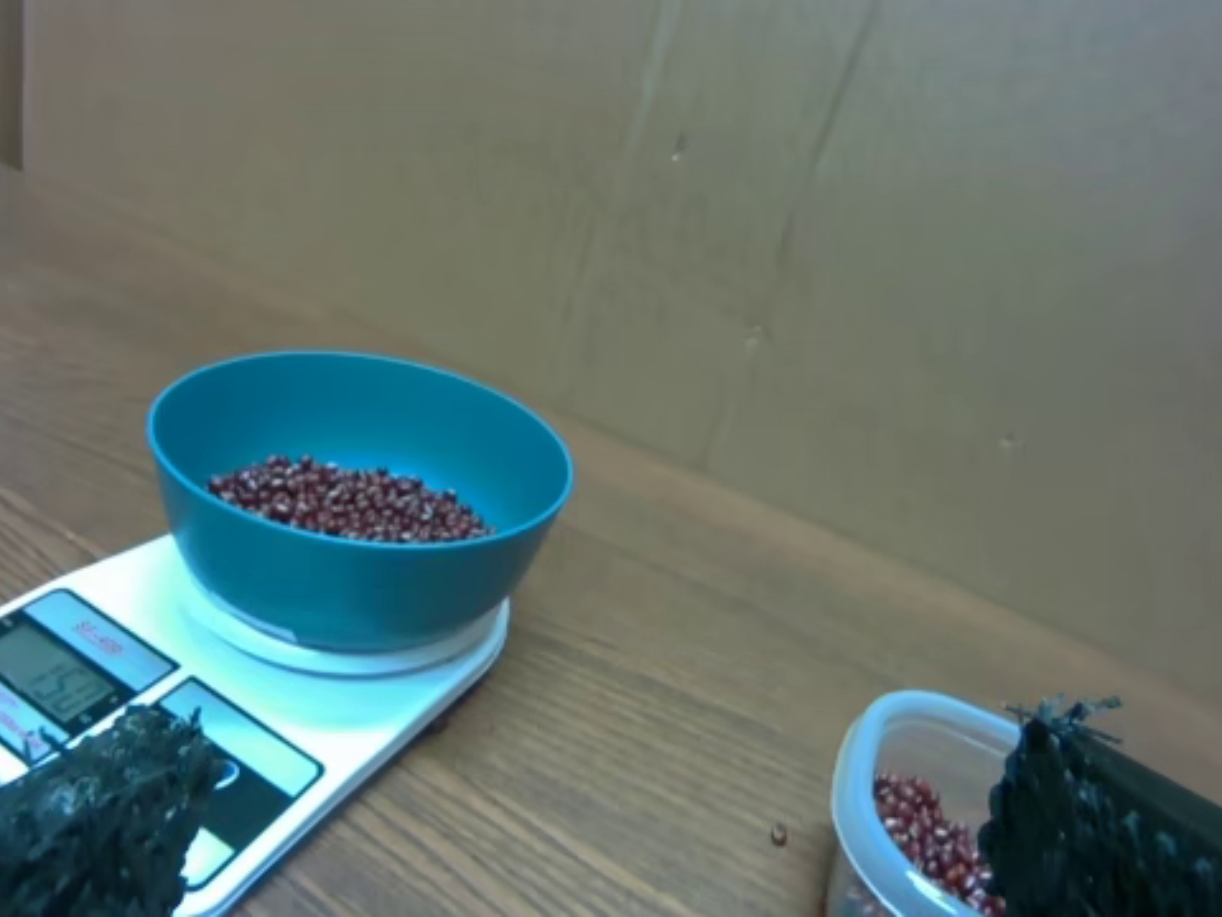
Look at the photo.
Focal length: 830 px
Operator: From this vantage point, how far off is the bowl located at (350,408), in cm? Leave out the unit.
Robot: 41.0
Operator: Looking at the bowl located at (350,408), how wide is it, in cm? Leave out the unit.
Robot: 15.2
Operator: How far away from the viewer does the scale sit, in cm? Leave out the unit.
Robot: 31.3
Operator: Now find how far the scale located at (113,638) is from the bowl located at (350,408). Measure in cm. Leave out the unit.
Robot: 14.7
